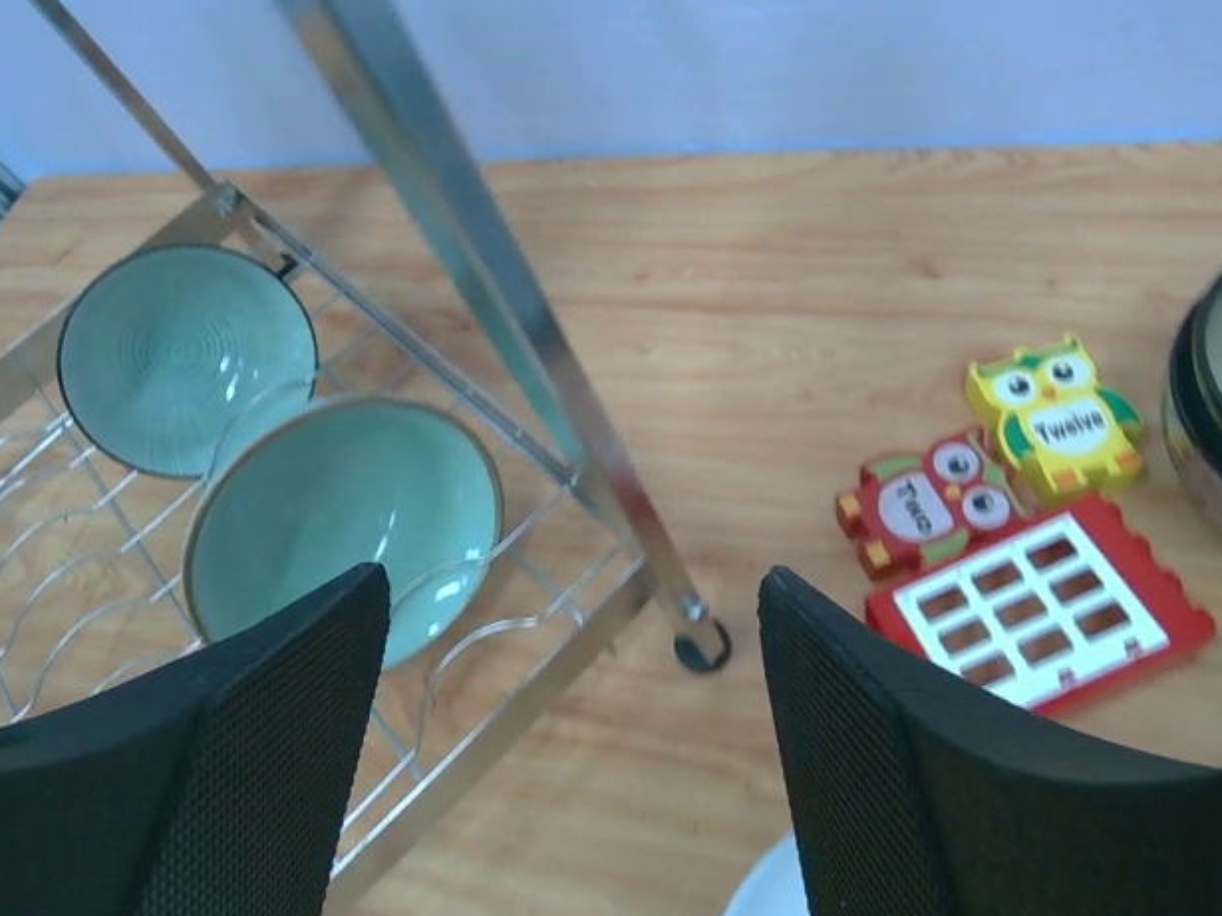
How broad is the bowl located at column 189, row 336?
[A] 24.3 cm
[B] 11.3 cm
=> B
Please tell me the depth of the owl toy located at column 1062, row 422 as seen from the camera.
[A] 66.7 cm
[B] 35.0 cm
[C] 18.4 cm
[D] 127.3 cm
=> B
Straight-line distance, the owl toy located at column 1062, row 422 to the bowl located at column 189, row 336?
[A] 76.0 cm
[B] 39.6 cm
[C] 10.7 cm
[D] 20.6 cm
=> B
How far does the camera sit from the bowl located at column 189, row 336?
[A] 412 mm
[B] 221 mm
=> A
